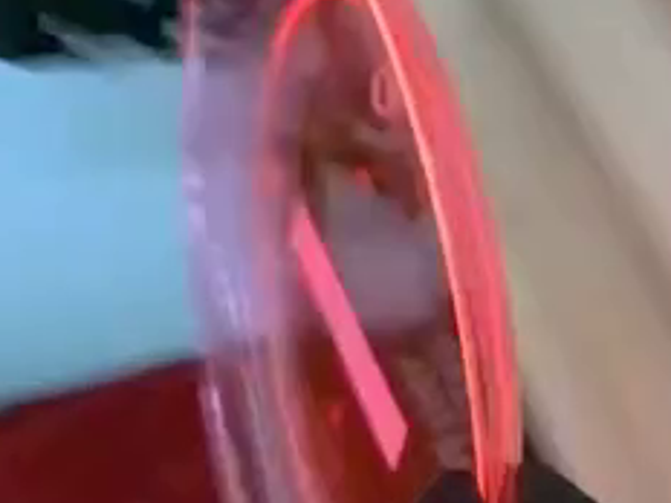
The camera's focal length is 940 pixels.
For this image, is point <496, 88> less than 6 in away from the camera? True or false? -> false
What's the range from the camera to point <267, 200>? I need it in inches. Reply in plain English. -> Seen from the camera, point <267, 200> lies at a depth of 6.8 in.
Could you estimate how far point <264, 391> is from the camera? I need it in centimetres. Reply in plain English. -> The distance between the lens and point <264, 391> is 17.4 cm.
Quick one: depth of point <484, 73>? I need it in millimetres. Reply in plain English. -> Point <484, 73> appears at a camera distance of 321 mm.
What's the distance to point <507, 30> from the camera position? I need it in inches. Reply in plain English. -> Point <507, 30> sits 12.0 in from the camera.
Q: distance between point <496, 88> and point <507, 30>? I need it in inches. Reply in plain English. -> The straight-line distance between point <496, 88> and point <507, 30> is 0.8 in.
